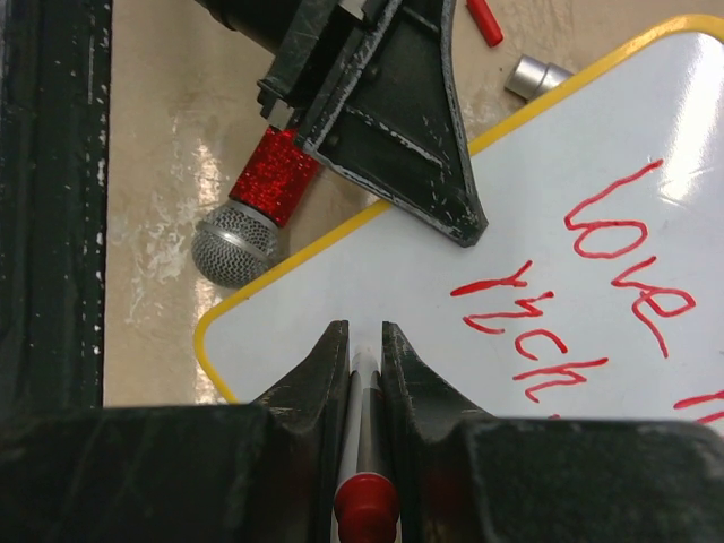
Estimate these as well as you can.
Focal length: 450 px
Query: Kindly provide the distance between pixel column 87, row 385 and pixel column 255, row 118. Report lengths in inches. Don't use digits.
Result: eight inches
Query: Which is farther away in this picture, pixel column 255, row 118 or pixel column 398, row 489?
Result: pixel column 255, row 118
Query: what depth is pixel column 87, row 385 at
Report lengths in inches. Don't use digits.
Result: eleven inches
Query: Is pixel column 346, row 515 less than 1.1 inches out from the lens? (yes/no)
Result: no
Query: Please estimate how far pixel column 226, row 117 lies from pixel column 346, row 515. Report lengths in inches. Don't use digits.
Result: twelve inches
Query: How much distance separates the camera from pixel column 707, row 350, in inches? Don't use digits.
Result: seven inches
Query: Distance from camera to pixel column 563, row 42: does it exceed 9.6 inches? (yes/no)
Result: yes
